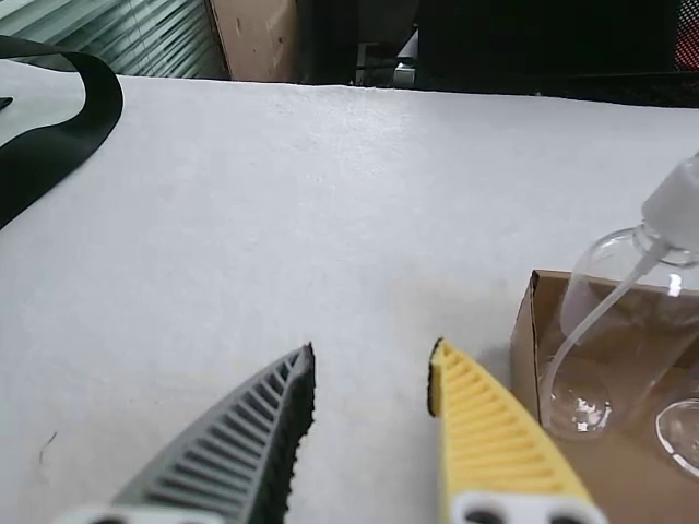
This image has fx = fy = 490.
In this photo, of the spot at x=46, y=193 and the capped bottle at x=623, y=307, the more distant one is the spot at x=46, y=193.
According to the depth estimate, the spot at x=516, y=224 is 33.9 centimeters from the camera.
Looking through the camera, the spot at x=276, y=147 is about 41.1 centimeters away.
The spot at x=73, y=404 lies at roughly 25.1 centimeters from the camera.
